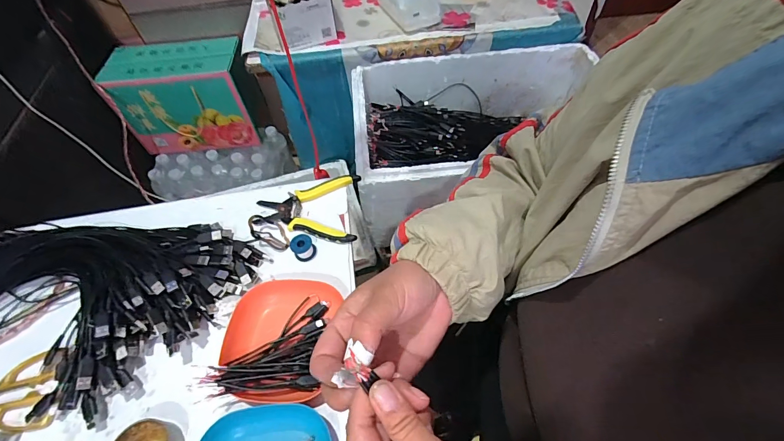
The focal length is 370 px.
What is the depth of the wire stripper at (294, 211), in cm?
55.3
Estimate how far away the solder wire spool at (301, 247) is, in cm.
50.7
